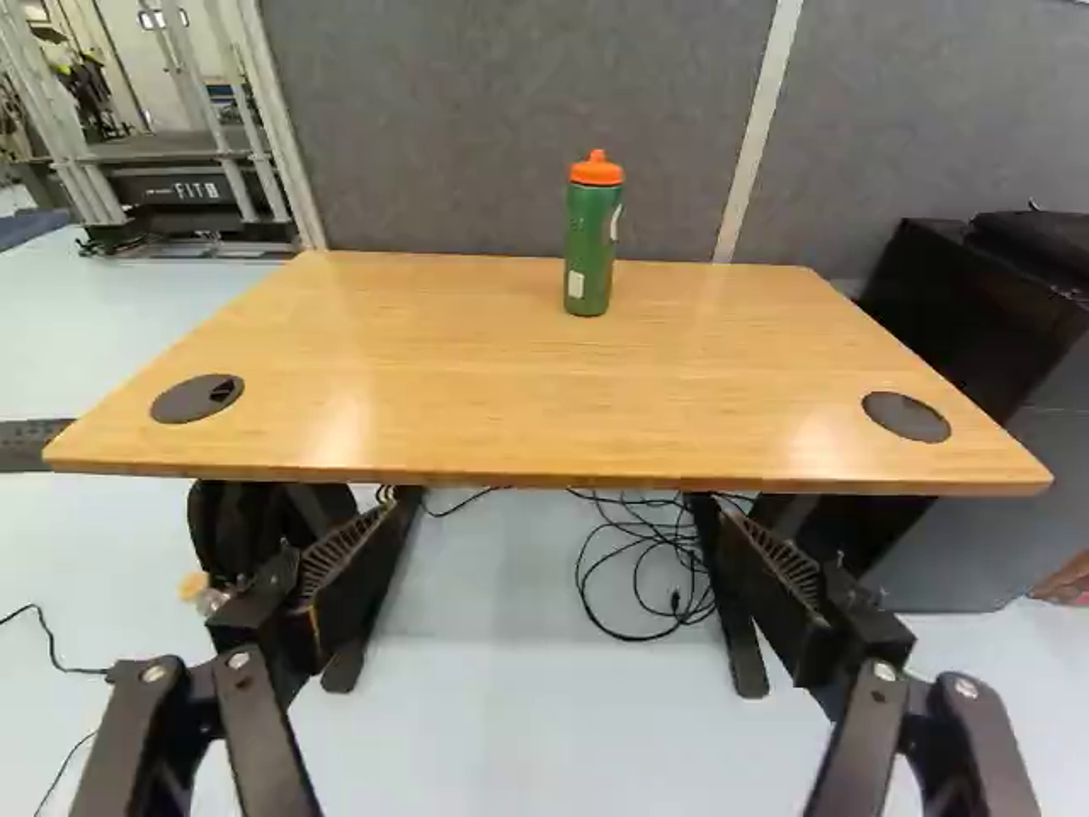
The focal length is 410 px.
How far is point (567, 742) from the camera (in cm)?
73.2
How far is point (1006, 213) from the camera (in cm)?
69.5
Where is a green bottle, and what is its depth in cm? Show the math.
Location: (591, 249)
Opposite edges: (565, 230), (616, 235)
Size in the image = √((616 − 565)² + (235 − 230)²) = 51 px
Actual size ≈ 7.1 cm
Depth = focal length × actual size / size in the image = 410 × 7.1 / 51 = 57.1 cm
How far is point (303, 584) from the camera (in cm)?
12.4
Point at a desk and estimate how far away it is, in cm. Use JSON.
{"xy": [511, 383], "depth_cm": 49.8}
